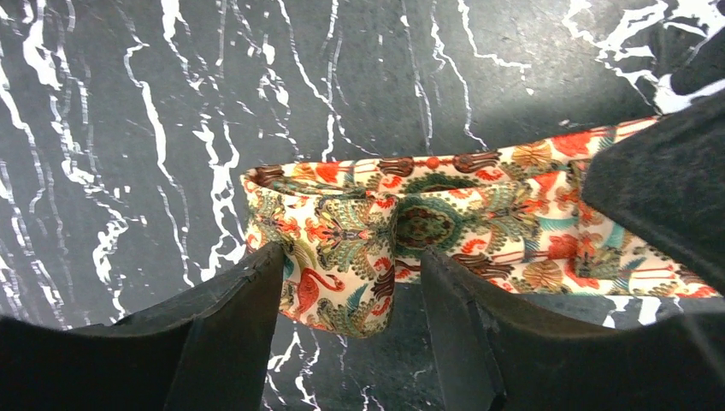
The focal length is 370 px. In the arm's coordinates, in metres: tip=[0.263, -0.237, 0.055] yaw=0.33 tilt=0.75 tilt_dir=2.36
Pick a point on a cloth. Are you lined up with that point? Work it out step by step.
Cloth: pixel (489, 205)
Spot straight below the gripper: (349, 252)
Offset right in the picture: about 0.051 m
Offset up in the picture: about 0.020 m
Picture right, in the arm's axes = (cos(yaw), sin(yaw)) = (cos(0.33), sin(0.33)) = (0.946, 0.324)
Picture up, in the arm's axes = (-sin(yaw), cos(yaw)) = (-0.324, 0.946)
Move = offset right * picture right + offset up * picture up = 0.051 * (0.946, 0.324) + 0.020 * (-0.324, 0.946) = (0.042, 0.035) m
Goal = tip + move = (0.263, -0.237) + (0.042, 0.035) = (0.305, -0.202) m
Distance to move = sqrt(0.042^2 + 0.035^2) = 0.055 m
Lined up (within 0.02 m)? 0.055 >= 0.02, so no
